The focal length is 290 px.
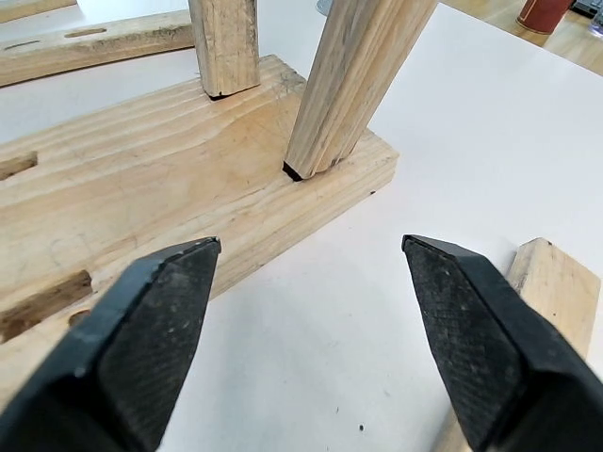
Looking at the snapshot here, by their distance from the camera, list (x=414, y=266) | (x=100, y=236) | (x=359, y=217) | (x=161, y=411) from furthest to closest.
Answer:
1. (x=359, y=217)
2. (x=100, y=236)
3. (x=414, y=266)
4. (x=161, y=411)

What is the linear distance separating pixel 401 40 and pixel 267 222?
9.6 cm

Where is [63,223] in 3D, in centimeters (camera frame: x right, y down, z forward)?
(-11.6, -0.6, 13.6)

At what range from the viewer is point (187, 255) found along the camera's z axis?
0.258 feet

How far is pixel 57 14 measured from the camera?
0.987ft

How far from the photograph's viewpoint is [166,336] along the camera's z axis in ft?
0.219

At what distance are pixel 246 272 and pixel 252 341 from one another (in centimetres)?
3.5

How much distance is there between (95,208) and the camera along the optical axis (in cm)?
14.2

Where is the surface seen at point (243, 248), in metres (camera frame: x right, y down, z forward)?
(-0.031, 0.006, 0.140)

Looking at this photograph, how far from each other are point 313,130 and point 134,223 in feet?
0.319

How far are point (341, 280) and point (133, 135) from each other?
0.150m

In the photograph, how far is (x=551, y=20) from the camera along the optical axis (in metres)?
0.380

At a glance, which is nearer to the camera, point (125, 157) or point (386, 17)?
point (386, 17)

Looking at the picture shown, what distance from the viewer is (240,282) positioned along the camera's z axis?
0.152m

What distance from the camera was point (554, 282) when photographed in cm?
14.3

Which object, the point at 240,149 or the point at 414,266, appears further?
the point at 240,149

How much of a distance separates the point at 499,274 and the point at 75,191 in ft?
0.604

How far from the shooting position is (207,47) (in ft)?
0.572

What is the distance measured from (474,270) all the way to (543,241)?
131 millimetres

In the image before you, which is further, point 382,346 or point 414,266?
point 382,346

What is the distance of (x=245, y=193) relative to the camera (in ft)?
0.505

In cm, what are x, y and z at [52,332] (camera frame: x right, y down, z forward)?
(-10.3, 3.9, 11.5)

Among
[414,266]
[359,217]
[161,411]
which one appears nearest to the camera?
[161,411]
